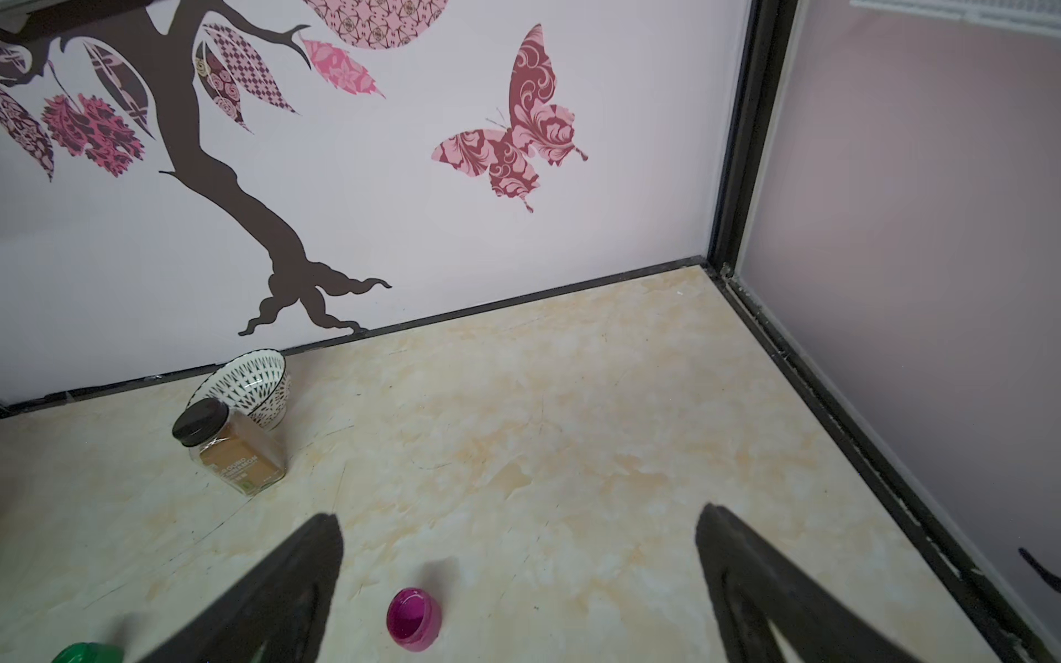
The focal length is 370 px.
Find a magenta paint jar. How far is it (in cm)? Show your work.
Location: (414, 613)
Edges: (390, 602), (436, 636)
Size in pixels = sqrt((436 - 390)^2 + (636 - 602)^2) = 57 px
Real size: about 4.1 cm
Distance from the camera = focal length * real size / size in pixels = 370 * 4.1 / 57 = 26.6 cm
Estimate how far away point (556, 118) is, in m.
0.43
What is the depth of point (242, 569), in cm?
34.6
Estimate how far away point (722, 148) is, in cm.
46.6
